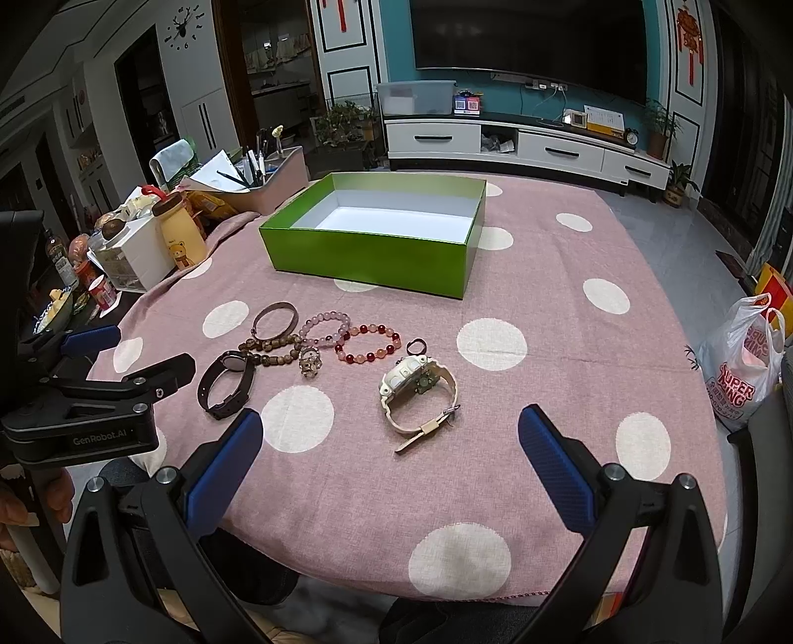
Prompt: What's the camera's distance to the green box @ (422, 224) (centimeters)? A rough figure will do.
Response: 47

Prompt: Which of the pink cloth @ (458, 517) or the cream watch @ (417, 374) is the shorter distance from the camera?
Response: pink cloth

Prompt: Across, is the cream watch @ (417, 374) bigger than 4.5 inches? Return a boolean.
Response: false

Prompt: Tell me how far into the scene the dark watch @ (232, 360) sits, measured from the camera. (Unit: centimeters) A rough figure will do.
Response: 29

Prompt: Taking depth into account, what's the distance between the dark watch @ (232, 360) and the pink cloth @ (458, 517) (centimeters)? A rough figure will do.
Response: 26

